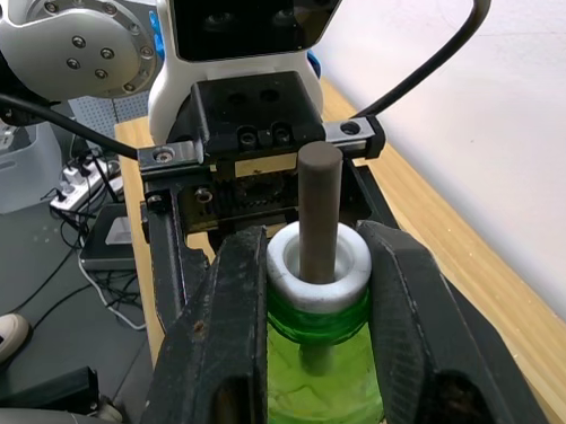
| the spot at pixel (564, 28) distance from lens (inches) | 10.8 |
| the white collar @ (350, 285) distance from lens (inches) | 3.3 |
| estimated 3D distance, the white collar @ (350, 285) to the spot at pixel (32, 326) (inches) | 52.1 |
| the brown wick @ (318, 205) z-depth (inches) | 3.0 |
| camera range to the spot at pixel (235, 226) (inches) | 6.0 |
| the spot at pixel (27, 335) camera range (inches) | 45.5 |
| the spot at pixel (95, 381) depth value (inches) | 34.2 |
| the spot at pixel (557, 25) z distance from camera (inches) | 10.9 |
